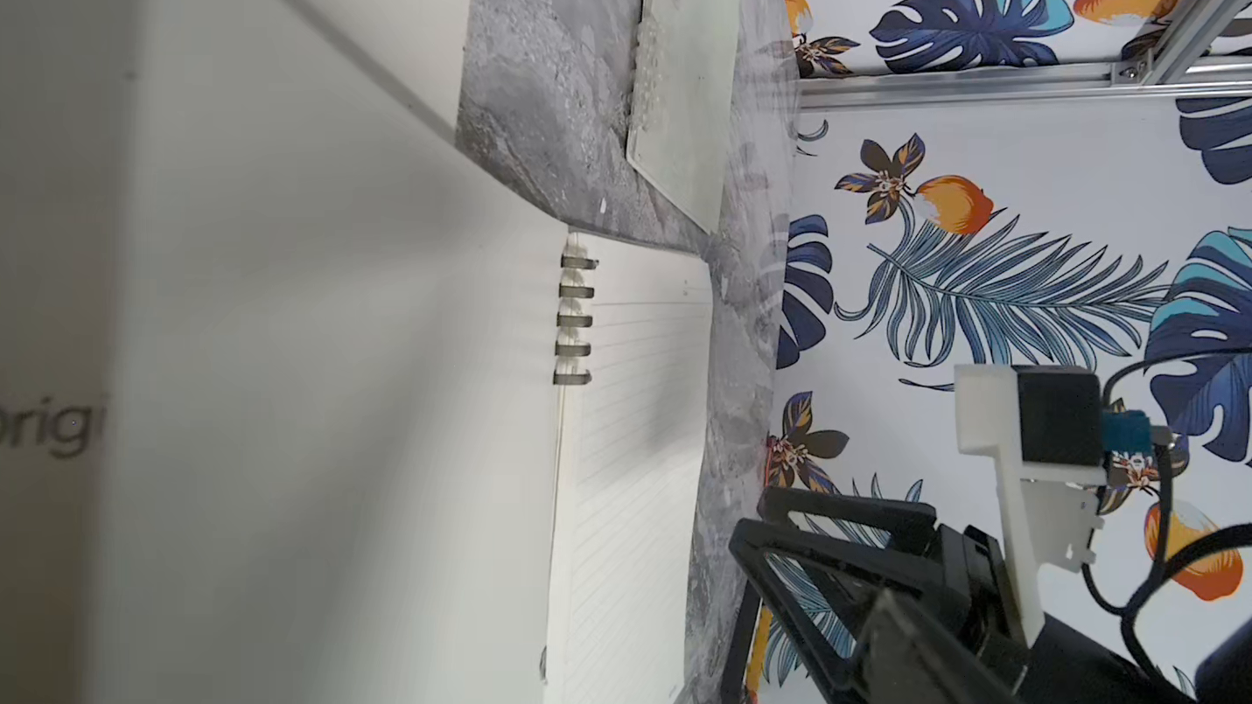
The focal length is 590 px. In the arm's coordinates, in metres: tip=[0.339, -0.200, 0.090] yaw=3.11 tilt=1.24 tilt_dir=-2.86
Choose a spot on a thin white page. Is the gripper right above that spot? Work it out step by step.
Thin white page: at (634, 421)
Spot straight below the gripper: (303, 539)
Offset right in the image ≈ 0.175 m
Offset up in the image ≈ -0.039 m (as if seen from straight overhead; perspective puts the point's pixel above the landing spot)
Image right, in the arm's axes = (cos(yaw), sin(yaw)) = (cos(3.11), sin(3.11)) = (-1.000, 0.032)
Image up, in the arm's axes = (-sin(yaw), cos(yaw)) = (-0.032, -1.000)
Move = offset right · image right + offset up · image up = 0.175 · (-1.000, 0.032) + (-0.039) · (-0.032, -1.000) = (-0.174, 0.045) m
Target = tip + move = (0.339, -0.200) + (-0.174, 0.045) = (0.165, -0.155) m
Length of the move = √((-0.174)² + 0.045²) = 0.180 m
Lined up (within 0.02 m)? 0.180 ≥ 0.02, so no
